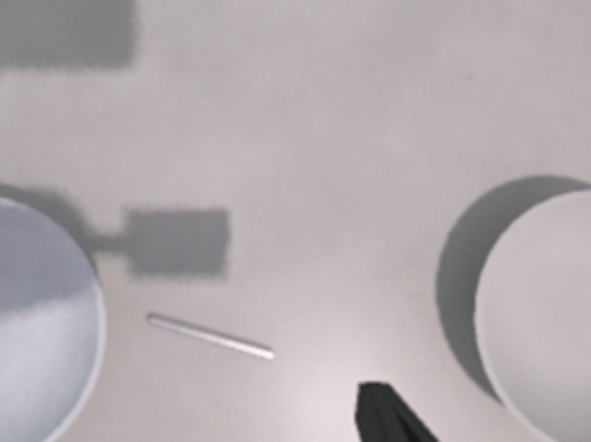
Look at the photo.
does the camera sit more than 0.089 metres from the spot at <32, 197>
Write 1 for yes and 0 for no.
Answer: 1
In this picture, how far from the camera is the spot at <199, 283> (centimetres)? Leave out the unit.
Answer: 23.0
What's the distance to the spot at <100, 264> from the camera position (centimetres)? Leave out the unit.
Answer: 22.3
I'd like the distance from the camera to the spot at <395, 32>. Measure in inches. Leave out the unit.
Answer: 9.9
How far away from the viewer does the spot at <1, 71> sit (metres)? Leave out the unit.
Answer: 0.221
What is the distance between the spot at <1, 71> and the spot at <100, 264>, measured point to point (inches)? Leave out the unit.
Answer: 4.1
